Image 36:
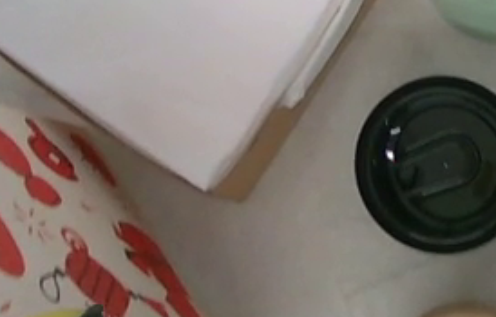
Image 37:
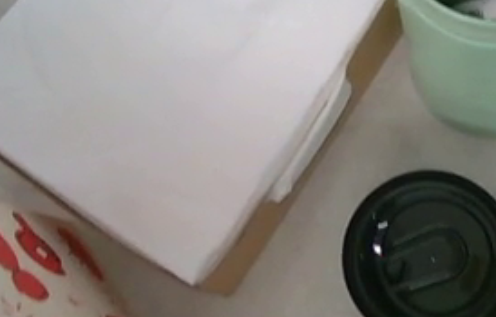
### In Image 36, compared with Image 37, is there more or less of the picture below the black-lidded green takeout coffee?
more

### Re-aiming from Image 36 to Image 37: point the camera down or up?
up

